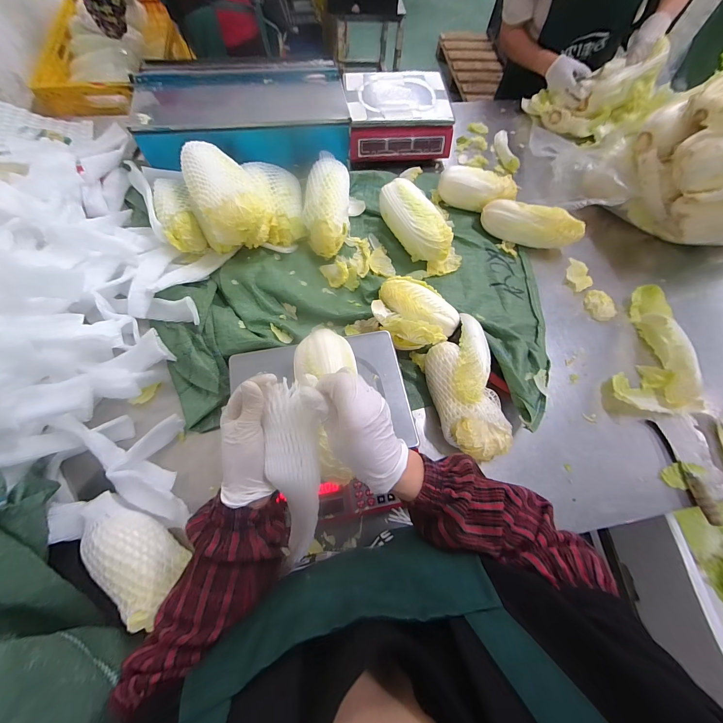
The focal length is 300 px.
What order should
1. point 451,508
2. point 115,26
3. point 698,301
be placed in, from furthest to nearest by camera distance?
point 115,26
point 698,301
point 451,508

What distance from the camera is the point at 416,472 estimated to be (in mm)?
315

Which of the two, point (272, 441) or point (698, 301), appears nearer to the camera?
point (272, 441)

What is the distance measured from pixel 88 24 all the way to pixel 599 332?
6.159 ft

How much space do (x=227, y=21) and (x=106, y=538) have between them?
133.6cm

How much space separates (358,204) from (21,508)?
84.7 centimetres

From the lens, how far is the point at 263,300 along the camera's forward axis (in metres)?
0.68

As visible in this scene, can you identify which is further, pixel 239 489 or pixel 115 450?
pixel 115 450

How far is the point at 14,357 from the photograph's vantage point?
428 mm

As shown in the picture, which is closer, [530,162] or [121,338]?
[121,338]

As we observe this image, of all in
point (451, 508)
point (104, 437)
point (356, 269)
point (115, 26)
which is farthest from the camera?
point (115, 26)

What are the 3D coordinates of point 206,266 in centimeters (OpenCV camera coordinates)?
(-34.7, -21.4, 68.4)

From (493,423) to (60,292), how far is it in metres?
0.78

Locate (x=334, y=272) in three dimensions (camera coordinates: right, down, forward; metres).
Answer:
(-0.066, -0.215, 0.736)

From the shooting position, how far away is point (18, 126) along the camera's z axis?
0.78m

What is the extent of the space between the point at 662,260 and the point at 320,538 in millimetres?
1187

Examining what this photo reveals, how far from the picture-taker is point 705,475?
60.2 cm

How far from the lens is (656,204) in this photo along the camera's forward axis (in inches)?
30.52

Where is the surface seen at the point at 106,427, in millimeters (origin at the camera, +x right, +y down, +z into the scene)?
(-453, 117, 539)

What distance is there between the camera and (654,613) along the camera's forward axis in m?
0.69

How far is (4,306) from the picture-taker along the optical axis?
522 millimetres

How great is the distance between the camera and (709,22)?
5.207 feet

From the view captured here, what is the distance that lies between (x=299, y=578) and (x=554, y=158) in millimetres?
1185
